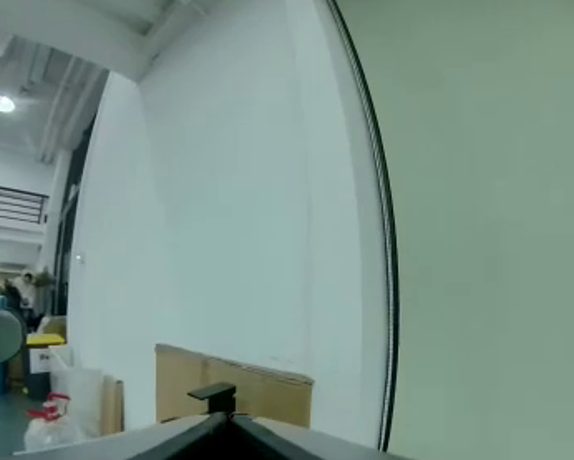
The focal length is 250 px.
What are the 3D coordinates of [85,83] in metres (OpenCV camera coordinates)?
(-3.331, -2.809, 3.367)

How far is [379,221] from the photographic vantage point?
24.26 inches

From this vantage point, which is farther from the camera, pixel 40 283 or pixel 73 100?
pixel 73 100

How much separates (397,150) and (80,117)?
557.1 centimetres

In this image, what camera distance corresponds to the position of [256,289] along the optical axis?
1.947 feet

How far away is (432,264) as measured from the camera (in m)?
0.59

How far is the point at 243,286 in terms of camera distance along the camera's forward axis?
61.9 cm

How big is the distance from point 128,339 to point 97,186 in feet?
4.51

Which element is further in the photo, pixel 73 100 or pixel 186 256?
pixel 73 100

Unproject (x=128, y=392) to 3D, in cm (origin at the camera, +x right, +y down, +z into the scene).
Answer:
(-67.2, 69.6, 79.0)

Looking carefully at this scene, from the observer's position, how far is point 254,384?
1.564 feet

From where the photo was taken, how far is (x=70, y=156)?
4.17 m

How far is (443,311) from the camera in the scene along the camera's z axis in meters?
0.54

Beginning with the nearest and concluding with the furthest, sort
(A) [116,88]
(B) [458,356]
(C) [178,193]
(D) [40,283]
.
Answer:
1. (B) [458,356]
2. (C) [178,193]
3. (A) [116,88]
4. (D) [40,283]

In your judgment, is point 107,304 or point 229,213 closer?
point 229,213

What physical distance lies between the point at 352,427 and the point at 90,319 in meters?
1.61

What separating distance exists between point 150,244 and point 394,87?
3.458 ft

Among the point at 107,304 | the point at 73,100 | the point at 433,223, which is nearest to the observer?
the point at 433,223

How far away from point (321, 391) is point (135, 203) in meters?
1.17

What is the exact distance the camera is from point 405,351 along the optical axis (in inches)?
21.39

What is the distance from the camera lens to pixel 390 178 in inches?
27.60

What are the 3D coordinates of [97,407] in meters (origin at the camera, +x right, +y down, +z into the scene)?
(-0.904, 0.847, 0.790)

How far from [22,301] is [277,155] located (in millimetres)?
4510
